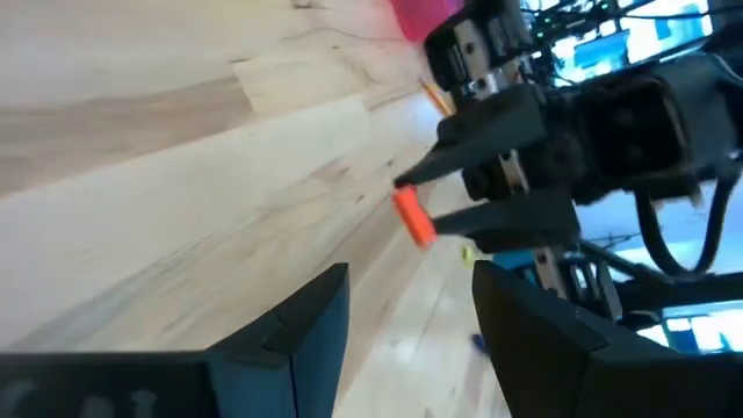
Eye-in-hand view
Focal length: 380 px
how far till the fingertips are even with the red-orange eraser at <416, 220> 1.0 in from the fingertips.
